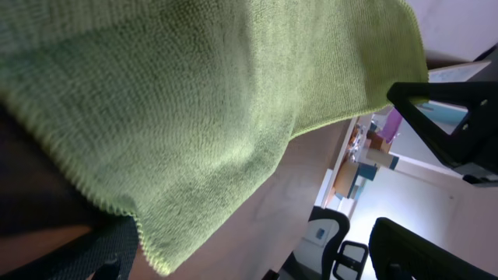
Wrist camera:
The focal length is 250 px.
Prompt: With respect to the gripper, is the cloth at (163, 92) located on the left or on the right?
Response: left

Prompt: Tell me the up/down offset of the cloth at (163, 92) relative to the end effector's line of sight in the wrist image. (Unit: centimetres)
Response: 4.6 centimeters up

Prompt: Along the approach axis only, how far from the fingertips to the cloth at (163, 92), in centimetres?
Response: 2.3 centimeters

